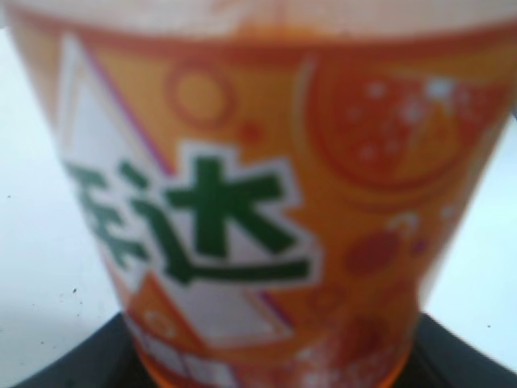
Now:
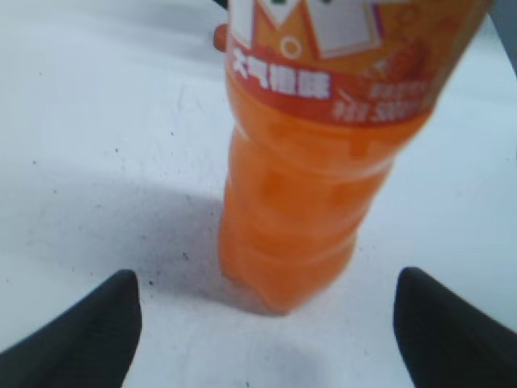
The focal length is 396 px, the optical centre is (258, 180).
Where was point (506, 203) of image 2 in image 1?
out of view
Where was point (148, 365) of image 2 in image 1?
out of view
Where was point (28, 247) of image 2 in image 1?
out of view
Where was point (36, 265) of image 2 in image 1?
out of view
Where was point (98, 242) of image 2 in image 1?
out of view
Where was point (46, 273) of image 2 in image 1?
out of view
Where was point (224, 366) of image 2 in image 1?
out of view
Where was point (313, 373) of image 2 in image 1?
out of view
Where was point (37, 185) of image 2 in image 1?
out of view
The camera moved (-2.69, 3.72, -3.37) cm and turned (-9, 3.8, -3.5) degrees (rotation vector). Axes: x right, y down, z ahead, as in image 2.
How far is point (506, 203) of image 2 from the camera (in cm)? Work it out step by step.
Same point in image 1: out of view, so can't triangulate
Estimated depth ≈ 22.3 cm
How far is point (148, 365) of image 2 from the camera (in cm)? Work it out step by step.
Same point in image 1: out of view, so can't triangulate
Estimated depth ≈ 15.2 cm
